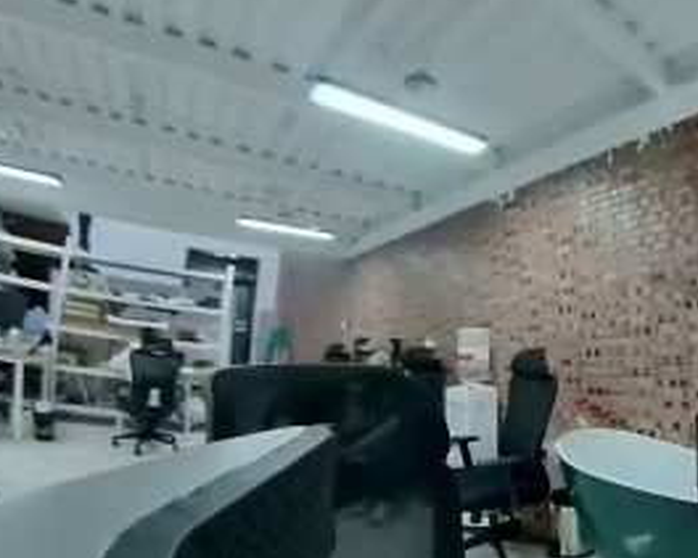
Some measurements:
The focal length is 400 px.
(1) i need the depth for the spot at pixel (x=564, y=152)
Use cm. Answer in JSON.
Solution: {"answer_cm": 250.3}
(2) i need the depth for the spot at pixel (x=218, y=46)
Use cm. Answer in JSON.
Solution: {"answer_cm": 248.2}
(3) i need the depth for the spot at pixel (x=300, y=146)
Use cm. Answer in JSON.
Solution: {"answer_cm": 379.3}
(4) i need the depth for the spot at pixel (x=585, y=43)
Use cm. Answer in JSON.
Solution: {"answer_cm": 177.8}
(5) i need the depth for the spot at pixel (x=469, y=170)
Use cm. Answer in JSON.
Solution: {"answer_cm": 366.7}
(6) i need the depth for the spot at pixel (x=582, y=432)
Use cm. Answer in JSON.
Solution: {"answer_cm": 184.8}
